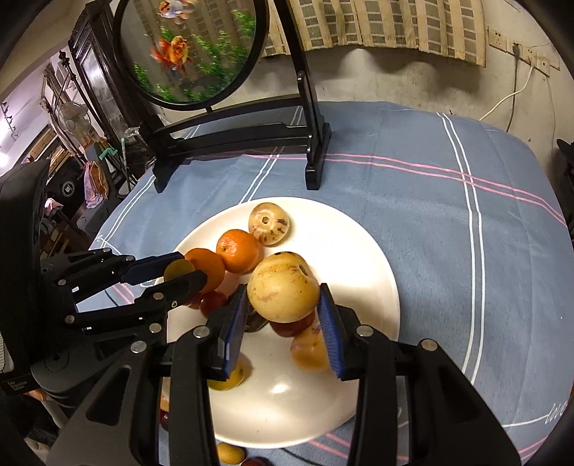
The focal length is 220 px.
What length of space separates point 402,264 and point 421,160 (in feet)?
0.536

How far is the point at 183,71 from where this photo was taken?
0.251m

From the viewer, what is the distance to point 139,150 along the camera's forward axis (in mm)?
1274

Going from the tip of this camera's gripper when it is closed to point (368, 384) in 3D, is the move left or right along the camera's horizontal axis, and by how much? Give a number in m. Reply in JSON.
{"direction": "right", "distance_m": 0.024}

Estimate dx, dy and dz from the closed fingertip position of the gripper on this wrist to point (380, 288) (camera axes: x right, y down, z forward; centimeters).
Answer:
(7.8, 0.9, 3.7)

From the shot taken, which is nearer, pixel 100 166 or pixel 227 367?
pixel 227 367

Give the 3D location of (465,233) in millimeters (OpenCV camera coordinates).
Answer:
(195, 0, 179)

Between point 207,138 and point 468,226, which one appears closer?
point 468,226

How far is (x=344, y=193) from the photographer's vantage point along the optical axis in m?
0.271

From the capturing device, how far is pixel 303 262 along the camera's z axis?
0.369ft

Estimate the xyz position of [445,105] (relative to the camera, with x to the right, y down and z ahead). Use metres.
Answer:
(0.646, -0.514, 0.593)

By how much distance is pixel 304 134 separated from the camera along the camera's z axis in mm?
309

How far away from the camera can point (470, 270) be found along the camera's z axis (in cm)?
15.8

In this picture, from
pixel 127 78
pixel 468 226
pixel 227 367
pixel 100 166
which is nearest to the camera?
pixel 227 367

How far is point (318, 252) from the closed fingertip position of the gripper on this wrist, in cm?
10.2

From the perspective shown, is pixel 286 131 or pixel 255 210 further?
pixel 286 131

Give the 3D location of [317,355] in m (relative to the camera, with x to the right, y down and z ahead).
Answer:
(0.024, 0.090, 0.145)

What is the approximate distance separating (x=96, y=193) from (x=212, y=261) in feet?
6.789

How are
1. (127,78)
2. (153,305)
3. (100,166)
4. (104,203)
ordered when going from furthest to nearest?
1. (104,203)
2. (100,166)
3. (127,78)
4. (153,305)

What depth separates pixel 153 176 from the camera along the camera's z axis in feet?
1.470

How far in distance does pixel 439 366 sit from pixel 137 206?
52.1cm

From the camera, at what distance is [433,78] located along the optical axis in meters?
0.529

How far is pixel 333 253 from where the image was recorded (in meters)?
0.214

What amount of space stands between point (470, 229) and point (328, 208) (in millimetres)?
166

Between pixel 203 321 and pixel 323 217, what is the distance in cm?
17.0

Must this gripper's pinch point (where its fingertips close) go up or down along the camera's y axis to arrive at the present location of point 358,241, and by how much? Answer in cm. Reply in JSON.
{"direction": "up", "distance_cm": 3.0}

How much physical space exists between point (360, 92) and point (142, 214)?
0.894 metres
